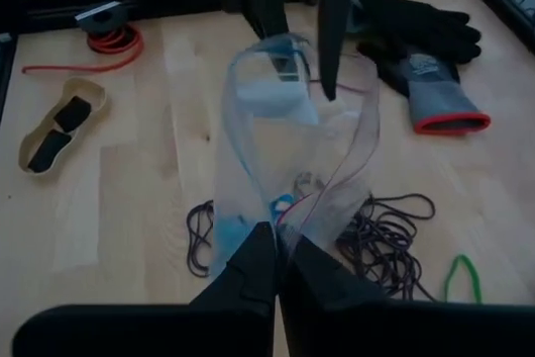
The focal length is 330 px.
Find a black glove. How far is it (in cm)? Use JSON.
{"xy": [411, 23], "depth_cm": 44.0}
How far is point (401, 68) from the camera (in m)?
0.425
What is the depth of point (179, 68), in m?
0.441
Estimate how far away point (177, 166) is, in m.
0.363
